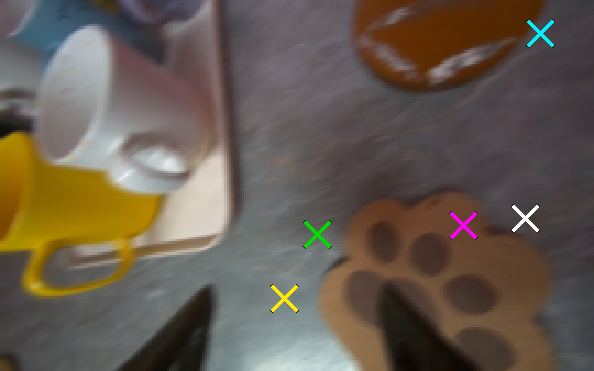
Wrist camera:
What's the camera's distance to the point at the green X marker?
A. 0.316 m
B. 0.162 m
B

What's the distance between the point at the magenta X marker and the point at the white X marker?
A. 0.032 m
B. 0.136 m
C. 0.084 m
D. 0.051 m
A

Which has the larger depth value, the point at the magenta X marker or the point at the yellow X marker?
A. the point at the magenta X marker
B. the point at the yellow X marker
B

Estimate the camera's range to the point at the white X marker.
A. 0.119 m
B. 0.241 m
A

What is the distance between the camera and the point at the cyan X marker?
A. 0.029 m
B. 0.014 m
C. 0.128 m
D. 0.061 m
C

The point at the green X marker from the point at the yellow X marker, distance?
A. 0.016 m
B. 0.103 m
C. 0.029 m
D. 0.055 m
D

